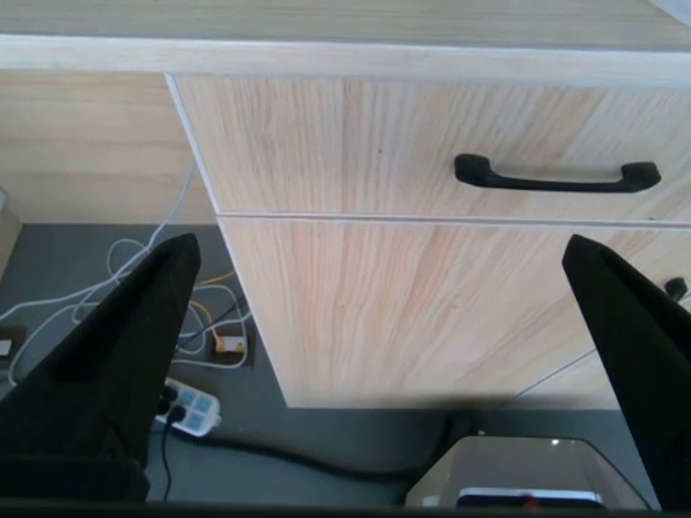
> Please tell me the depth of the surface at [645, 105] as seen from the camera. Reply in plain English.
The distance from the camera to the surface at [645, 105] comes out to 24.8 cm.
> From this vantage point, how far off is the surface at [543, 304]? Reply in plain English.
The surface at [543, 304] sits 47.6 cm from the camera.
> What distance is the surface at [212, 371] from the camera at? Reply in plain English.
Along the camera's viewing axis, the surface at [212, 371] is 96.6 cm out.
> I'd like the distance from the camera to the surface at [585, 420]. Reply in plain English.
The distance from the camera to the surface at [585, 420] comes out to 95.0 cm.
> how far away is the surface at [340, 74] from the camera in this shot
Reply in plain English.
Looking through the camera, the surface at [340, 74] is about 22.7 cm away.
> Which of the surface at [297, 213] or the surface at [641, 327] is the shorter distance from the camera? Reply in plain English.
Comparing how far the surface at [297, 213] and the surface at [641, 327] are from the camera, the nearer is the surface at [641, 327].
